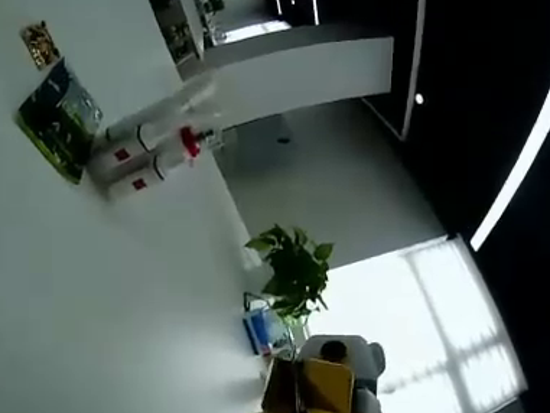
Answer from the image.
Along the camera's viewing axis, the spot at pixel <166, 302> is 41.9 cm out.
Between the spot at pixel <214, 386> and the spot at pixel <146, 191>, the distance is 35.7 cm.
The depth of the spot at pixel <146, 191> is 48.5 cm.
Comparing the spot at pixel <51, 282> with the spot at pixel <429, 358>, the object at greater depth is the spot at pixel <429, 358>.
